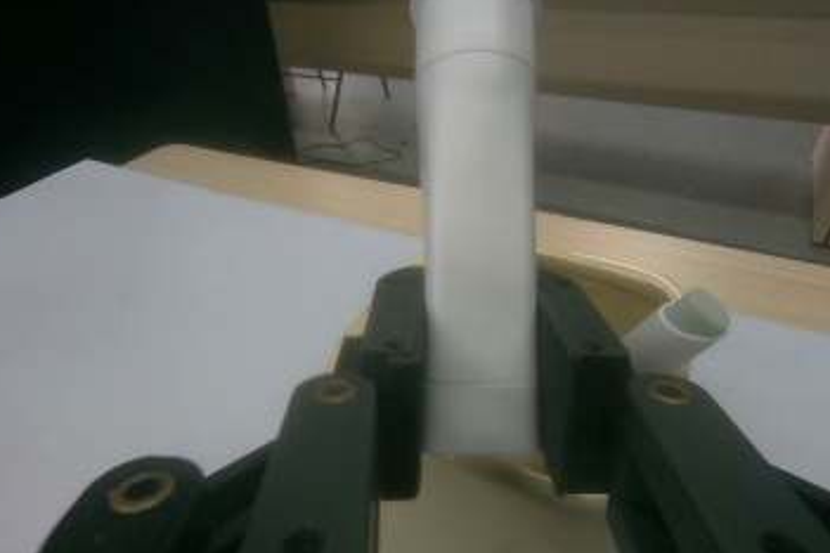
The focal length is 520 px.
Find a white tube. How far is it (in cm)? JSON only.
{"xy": [684, 327], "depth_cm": 10.7}
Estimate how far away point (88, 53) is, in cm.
91.6
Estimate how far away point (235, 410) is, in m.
0.27
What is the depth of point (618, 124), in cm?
210.5
